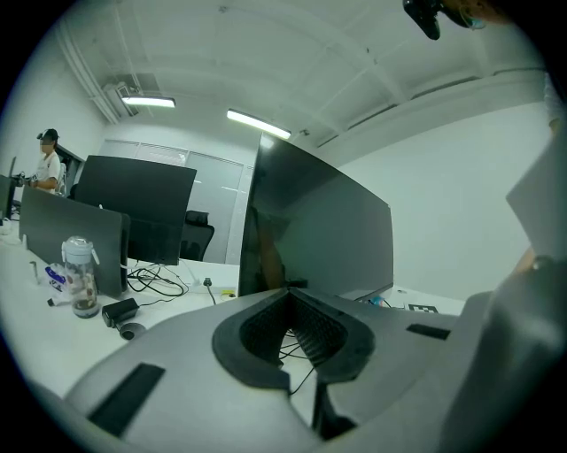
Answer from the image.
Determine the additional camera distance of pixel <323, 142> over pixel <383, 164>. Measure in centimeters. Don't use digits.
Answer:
One hundred sixty-five centimetres
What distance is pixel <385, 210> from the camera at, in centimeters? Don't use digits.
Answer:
Forty-nine centimetres
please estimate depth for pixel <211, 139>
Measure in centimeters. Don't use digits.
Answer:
Two hundred thirty-three centimetres
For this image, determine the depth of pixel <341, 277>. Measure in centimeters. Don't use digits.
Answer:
Twenty-nine centimetres
